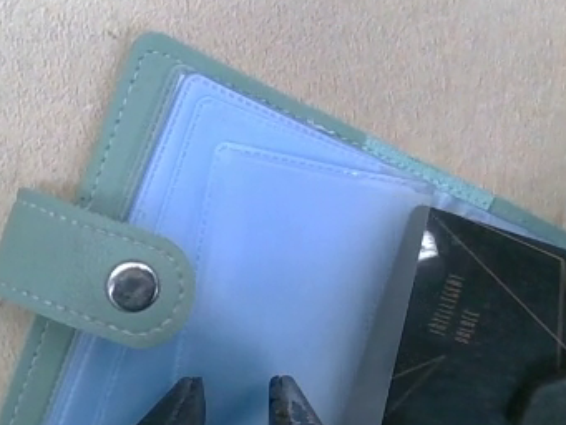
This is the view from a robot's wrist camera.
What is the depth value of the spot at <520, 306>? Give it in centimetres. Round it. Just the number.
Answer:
15
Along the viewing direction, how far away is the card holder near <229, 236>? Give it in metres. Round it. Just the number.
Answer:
0.15
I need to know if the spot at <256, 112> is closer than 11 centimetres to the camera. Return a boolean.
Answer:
false
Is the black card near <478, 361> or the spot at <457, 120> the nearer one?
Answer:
black card near <478, 361>
